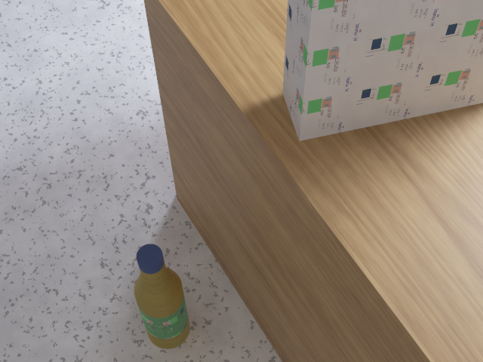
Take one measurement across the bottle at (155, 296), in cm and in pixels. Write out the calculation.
Physical span ≈ 5.8 cm
Endpoints: (137, 303), (182, 288)
Apparent span = √((182 − 137)² + (303 − 288)²) = 47 px
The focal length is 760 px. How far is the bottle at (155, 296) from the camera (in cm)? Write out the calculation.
Depth = focal length × physical span ÷ apparent span = 760 × 5.8 ÷ 47 = 93.8 cm
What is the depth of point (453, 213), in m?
0.624
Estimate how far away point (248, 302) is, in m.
1.044
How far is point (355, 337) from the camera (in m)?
0.692
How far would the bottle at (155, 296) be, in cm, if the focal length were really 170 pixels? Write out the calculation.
Depth = focal length × physical span ÷ apparent span = 170 × 5.8 ÷ 47 = 21.0 cm
